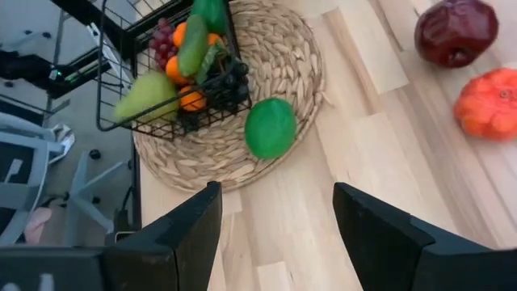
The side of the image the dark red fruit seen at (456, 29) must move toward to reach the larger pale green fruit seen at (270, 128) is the left.
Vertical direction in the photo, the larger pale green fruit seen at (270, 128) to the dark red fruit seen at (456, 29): up.
